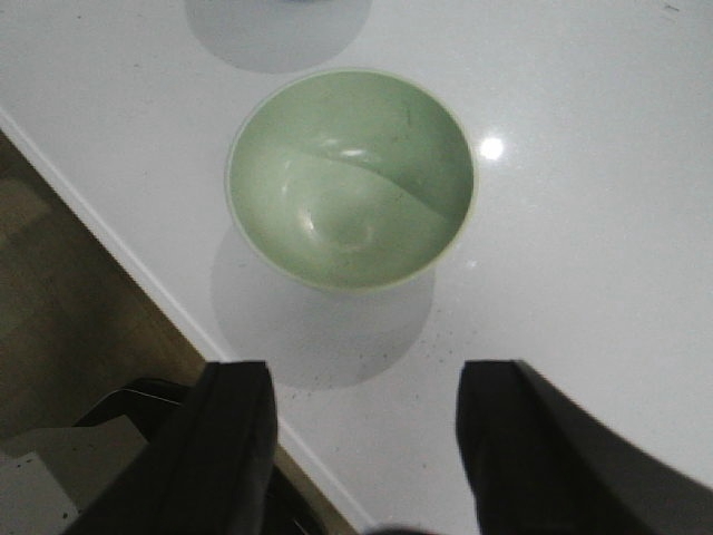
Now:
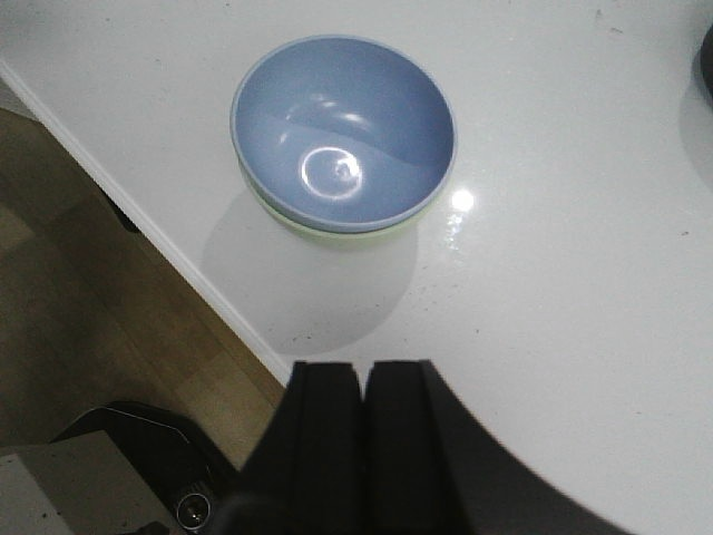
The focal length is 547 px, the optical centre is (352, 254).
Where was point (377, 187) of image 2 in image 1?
[391, 232]
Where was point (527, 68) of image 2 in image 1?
[565, 74]
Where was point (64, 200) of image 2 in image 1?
hidden
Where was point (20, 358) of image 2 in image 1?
[44, 334]
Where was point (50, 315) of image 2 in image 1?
[71, 292]
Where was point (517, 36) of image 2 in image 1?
[554, 32]
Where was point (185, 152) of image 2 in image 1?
[177, 188]
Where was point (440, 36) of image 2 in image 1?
[464, 35]
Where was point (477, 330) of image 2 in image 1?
hidden
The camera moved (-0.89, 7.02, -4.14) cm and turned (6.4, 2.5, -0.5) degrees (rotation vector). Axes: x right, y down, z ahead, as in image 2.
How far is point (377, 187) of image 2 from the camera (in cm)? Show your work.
Match in image 1: (391, 232)
Lens distortion: small
Corrected for the turn = (391, 232) rotated by (-6.4, -2.5, 0.5) degrees = (367, 293)
Parallax in y = 293 - 187 = 106 px
Pixels from centre = 293 - 254 = 39 px
Depth = (focal length · move down - pixels from centre · move ahead) / parallax = (547 · 7.02 - 39 · (-4.14)) / 106 = (3839.94 - (-161.46)) / 106 = 4001.4 / 106 = 37.7 cm
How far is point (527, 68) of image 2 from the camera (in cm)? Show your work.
Match in image 1: (565, 74)
Lens distortion: small
Corrected for the turn = (565, 74) rotated by (-6.4, -2.5, 0.5) degrees = (533, 143)
Parallax in y = 143 - 68 = 75 px
Pixels from centre = 143 - 254 = -111 px
Depth = (focal length · move down - pixels from centre · move ahead) / parallax = (547 · 7.02 - (-111) · (-4.14)) / 75 = (3839.94 - 459.54) / 75 = 3380.4 / 75 = 45.1 cm
